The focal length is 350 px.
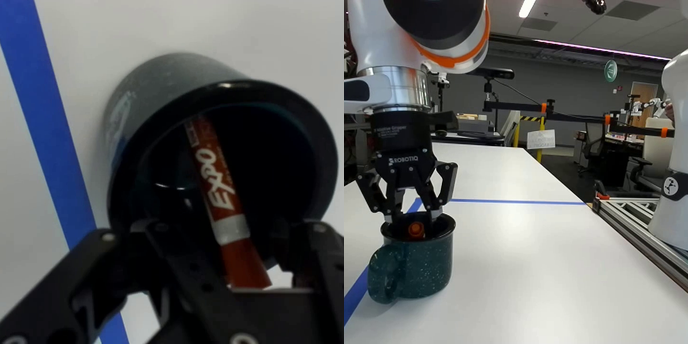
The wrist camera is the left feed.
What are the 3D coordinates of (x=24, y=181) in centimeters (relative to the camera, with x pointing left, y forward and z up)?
(9.7, 22.5, -0.6)

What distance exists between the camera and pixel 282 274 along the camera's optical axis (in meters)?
0.32

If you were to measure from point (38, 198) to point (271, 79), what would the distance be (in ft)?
0.57

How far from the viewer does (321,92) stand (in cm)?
24.6

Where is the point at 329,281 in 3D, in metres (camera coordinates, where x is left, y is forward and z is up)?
(-0.040, 0.093, -0.028)

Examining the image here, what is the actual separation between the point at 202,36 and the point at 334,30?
8.6 cm

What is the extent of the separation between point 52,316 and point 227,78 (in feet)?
0.34

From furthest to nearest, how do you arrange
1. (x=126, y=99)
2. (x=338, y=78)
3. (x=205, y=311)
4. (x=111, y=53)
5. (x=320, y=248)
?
(x=338, y=78) > (x=111, y=53) > (x=126, y=99) > (x=320, y=248) > (x=205, y=311)

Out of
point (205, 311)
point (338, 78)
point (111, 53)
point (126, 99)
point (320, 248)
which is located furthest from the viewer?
point (338, 78)

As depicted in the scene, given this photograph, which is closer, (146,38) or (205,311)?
(205,311)

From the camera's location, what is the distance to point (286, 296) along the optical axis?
96 millimetres

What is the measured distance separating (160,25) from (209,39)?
0.101 ft

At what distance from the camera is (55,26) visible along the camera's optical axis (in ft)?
0.62

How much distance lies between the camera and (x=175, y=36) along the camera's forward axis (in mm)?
205

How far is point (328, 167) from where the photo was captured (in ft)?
0.53

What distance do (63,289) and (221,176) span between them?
0.335ft

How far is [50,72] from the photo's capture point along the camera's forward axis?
198 mm

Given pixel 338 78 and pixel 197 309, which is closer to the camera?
pixel 197 309

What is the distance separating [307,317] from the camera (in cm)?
8.9

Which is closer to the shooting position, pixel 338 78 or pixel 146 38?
pixel 146 38

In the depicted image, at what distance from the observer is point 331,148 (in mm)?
156

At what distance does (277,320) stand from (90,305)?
0.05m

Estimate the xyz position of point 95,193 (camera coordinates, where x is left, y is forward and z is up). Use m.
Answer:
(0.053, 0.241, -0.015)
